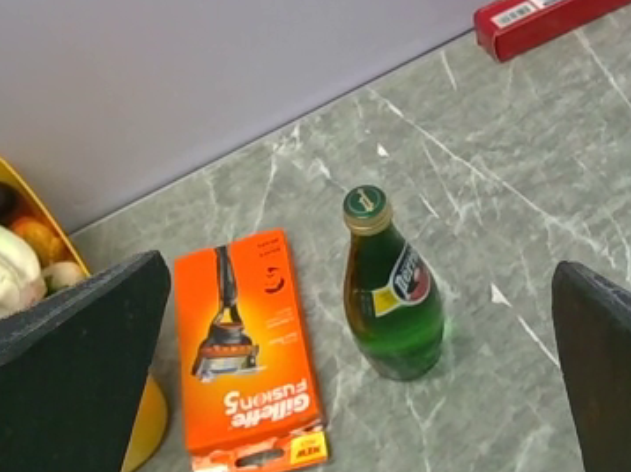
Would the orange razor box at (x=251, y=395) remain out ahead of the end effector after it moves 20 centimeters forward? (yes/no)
no
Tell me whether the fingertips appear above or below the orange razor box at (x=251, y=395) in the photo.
above
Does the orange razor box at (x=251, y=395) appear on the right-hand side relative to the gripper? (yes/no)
no
